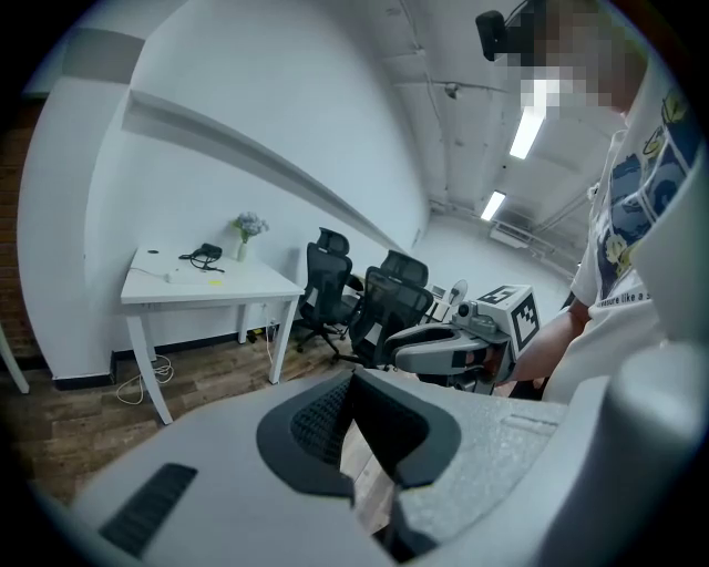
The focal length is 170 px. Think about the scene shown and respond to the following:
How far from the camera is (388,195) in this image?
2.403 meters

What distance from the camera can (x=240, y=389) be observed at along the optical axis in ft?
2.917

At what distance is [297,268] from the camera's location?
1.654 meters

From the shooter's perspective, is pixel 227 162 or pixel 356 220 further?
pixel 356 220

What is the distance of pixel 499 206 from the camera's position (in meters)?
2.592

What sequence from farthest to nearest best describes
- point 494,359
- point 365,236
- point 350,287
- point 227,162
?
point 365,236 → point 350,287 → point 227,162 → point 494,359

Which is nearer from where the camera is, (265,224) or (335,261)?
(265,224)

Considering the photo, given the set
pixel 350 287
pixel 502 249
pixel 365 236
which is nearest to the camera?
pixel 350 287

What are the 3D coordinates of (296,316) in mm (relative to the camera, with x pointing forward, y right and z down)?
(1831, -668, 389)

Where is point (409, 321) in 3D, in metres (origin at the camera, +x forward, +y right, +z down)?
(1.094, 0.371, 0.270)

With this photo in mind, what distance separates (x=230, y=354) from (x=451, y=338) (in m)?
1.546

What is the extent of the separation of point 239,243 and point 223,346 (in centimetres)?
87.0

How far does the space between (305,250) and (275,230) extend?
416 millimetres

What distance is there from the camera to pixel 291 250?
1.513 m

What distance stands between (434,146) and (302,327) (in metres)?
3.707

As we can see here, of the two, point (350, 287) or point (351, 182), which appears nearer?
point (351, 182)

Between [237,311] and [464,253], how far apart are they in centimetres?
566.3

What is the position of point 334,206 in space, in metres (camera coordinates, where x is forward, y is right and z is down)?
(1.760, -0.232, -0.844)

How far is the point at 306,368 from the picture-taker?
1380 mm

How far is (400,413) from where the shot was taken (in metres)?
0.061

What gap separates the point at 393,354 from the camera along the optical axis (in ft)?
0.568

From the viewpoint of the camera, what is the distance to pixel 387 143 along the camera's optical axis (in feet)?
6.064

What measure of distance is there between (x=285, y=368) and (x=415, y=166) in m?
3.908
